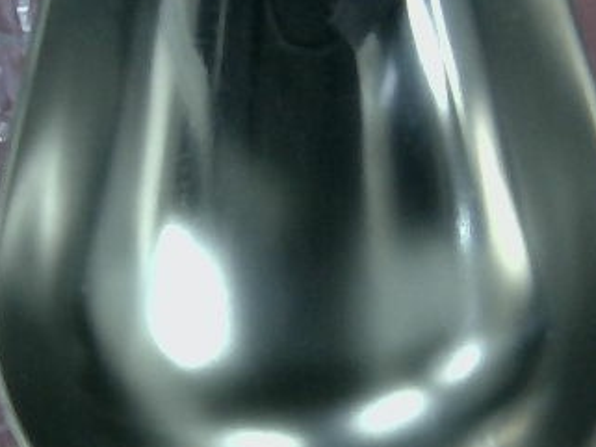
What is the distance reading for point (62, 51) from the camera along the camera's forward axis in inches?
5.18

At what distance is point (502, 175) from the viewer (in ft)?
0.445

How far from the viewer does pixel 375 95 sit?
0.135 metres

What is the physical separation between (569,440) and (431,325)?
0.026 meters

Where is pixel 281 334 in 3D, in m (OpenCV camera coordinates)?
(-0.003, 0.017, 0.130)

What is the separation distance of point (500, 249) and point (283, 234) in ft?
0.110

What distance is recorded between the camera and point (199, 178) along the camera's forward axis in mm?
133

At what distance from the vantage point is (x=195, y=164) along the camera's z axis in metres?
0.133

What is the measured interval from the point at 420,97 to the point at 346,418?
0.050 meters

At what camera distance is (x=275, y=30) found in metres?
0.135

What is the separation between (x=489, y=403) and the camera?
131 mm

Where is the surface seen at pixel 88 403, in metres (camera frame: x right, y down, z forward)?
(-0.031, 0.027, 0.125)

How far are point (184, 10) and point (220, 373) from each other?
2.21 inches

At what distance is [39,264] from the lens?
12.8cm

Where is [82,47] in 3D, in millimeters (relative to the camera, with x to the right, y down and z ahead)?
(-33, -27, 132)

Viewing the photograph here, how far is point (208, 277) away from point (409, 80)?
0.043m

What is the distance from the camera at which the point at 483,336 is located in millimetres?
133

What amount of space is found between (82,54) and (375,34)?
0.147 ft
